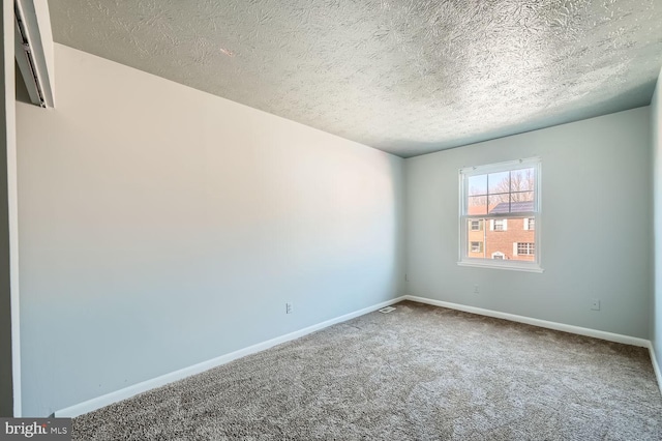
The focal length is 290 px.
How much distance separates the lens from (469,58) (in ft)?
6.98

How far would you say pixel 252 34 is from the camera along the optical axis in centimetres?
188

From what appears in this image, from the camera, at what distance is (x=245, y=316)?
9.51ft

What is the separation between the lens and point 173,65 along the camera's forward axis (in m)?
2.22

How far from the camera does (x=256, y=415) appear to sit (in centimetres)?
198

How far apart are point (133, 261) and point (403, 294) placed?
4061 mm

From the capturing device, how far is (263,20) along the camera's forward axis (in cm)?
175

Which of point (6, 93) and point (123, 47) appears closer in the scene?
point (6, 93)

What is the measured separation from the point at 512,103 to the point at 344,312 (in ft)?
10.1

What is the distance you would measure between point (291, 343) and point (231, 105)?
252 centimetres

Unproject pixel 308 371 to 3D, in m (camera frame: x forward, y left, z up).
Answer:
(2.57, 0.19, -1.32)

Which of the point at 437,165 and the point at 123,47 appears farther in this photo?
the point at 437,165

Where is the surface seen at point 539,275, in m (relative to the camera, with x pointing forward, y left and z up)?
(3.70, -2.63, -0.70)

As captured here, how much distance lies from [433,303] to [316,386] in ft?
9.73

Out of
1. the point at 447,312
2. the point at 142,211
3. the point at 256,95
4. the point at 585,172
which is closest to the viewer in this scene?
the point at 142,211

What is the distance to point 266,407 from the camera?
2.06 m

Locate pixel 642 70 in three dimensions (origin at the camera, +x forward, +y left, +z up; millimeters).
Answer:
(2324, -2472, 1185)

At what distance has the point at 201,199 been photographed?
2605 millimetres

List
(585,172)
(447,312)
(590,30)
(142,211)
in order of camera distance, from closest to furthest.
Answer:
(590,30), (142,211), (585,172), (447,312)

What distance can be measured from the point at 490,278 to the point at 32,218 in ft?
15.7

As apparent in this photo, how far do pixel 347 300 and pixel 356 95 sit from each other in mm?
2593

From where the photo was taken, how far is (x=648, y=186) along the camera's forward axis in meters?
2.99

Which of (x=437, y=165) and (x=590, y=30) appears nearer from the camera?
(x=590, y=30)
